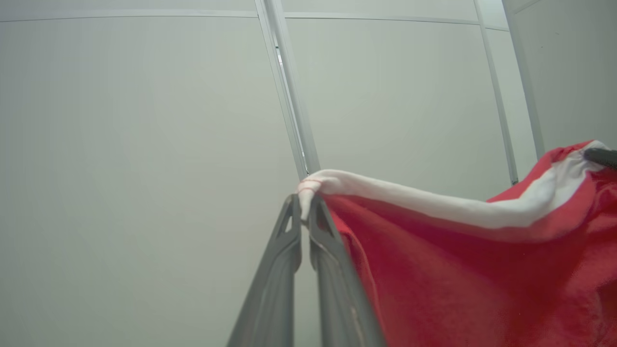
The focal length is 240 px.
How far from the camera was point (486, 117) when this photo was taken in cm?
98.2

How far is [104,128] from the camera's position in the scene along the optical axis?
487mm

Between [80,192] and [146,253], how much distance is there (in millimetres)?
182

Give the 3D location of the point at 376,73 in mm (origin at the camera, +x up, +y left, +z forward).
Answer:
(312, -231, 788)

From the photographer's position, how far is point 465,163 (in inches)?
36.26

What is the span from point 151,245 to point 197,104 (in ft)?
1.101

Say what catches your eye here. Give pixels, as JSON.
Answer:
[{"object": "garment", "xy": [472, 270]}]

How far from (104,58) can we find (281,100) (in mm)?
407

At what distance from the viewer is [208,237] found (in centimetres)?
56.3

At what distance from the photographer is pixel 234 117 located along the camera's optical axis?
60.5 centimetres

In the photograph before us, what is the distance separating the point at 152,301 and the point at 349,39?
2.909ft

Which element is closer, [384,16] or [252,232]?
[252,232]

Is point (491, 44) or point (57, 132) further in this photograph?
point (491, 44)

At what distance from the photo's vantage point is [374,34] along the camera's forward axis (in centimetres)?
79.3

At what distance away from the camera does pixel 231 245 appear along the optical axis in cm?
58.2

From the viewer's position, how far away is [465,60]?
958 millimetres

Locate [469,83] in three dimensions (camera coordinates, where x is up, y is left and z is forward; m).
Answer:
(0.346, -0.668, 0.958)

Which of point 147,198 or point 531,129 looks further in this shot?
point 531,129
